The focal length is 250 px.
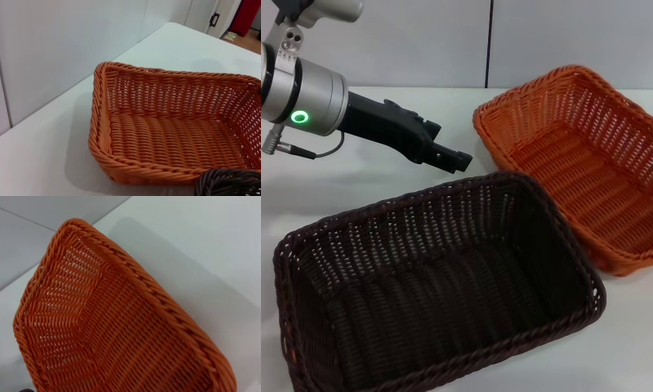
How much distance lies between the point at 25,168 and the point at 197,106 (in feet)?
0.957

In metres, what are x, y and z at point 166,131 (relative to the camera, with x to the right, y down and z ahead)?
(0.065, 0.054, 0.415)

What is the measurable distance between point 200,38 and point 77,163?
1.781ft

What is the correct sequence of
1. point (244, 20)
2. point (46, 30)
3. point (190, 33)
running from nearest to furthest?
point (46, 30) → point (190, 33) → point (244, 20)

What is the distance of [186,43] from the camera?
0.696m

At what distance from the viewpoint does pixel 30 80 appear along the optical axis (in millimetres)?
376

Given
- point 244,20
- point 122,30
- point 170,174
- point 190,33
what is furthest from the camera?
point 244,20

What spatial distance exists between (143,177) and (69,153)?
143 millimetres

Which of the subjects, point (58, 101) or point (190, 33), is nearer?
point (58, 101)

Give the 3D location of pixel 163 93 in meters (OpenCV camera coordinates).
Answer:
(0.061, -0.011, 0.424)

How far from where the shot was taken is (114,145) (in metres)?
0.378

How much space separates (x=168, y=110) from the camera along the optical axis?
43.9cm

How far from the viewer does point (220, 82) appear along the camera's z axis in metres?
0.423

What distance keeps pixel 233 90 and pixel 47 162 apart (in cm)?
32.2

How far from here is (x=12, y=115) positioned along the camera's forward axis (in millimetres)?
380

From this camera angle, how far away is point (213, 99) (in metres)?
0.438

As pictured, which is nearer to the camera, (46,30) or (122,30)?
(46,30)

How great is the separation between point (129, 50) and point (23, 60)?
319mm

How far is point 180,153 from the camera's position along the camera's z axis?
386 mm

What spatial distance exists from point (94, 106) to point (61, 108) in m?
0.137

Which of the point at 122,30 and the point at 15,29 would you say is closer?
the point at 15,29

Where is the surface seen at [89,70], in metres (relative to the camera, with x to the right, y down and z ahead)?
(-0.080, -0.059, 0.515)

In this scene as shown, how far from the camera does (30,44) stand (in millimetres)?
343
